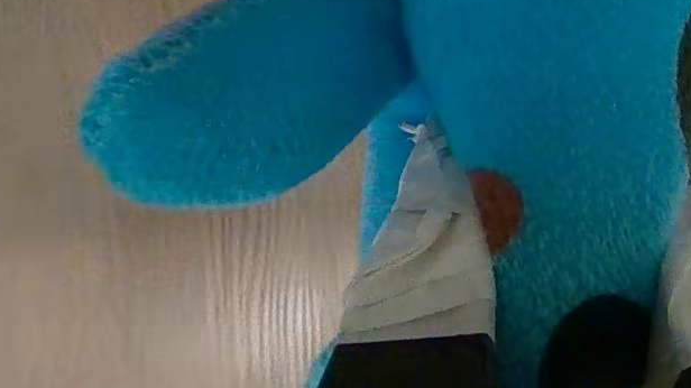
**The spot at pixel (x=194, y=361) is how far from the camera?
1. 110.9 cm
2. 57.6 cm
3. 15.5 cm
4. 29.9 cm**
2

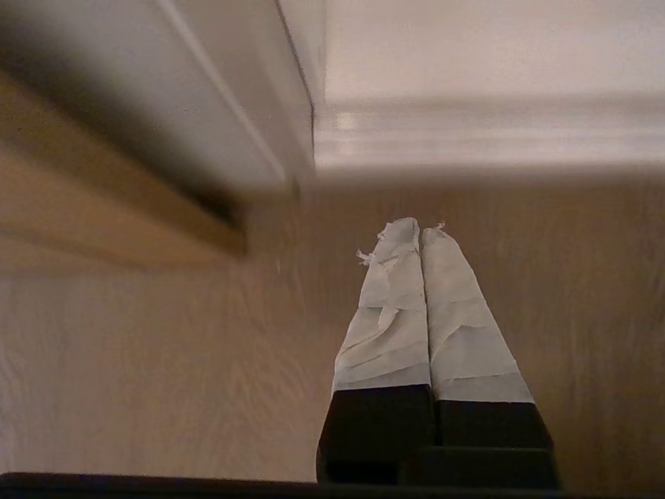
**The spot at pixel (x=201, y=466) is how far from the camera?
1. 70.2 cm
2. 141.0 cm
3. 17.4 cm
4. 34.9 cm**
1

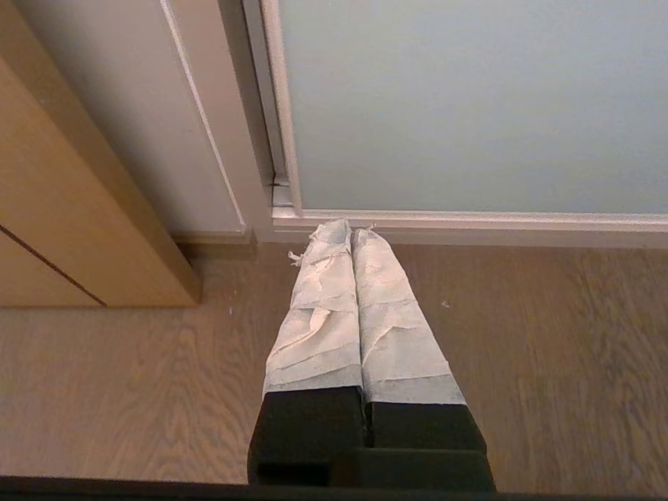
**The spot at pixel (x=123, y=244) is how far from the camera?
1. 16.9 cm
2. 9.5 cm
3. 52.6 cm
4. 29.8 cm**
3

